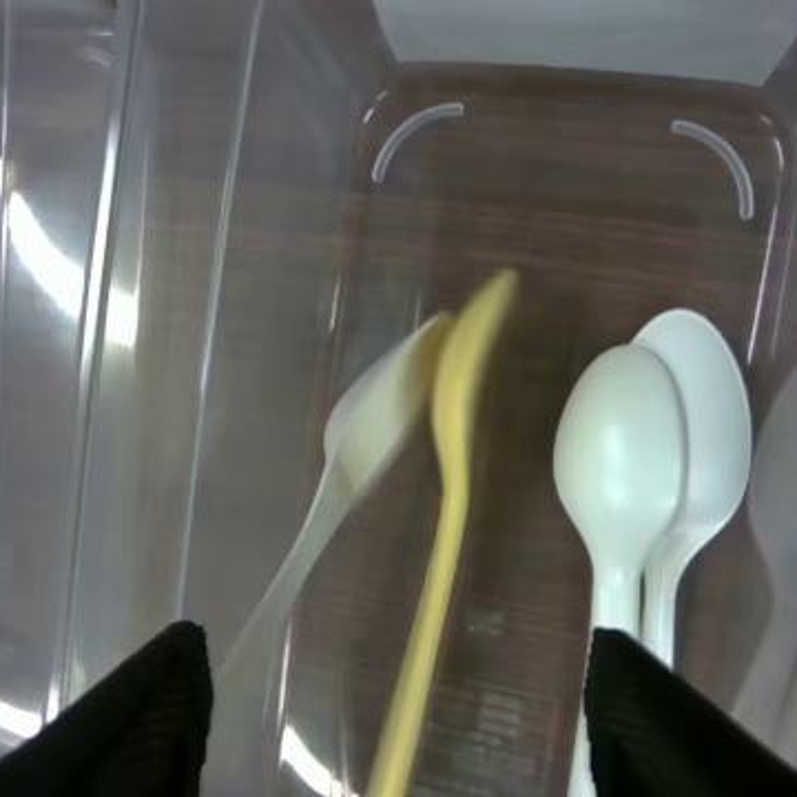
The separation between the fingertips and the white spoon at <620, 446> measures 113 millimetres.
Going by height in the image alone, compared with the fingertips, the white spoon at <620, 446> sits higher.
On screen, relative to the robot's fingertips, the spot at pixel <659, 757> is lower.
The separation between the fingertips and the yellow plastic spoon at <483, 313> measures 124 millimetres.
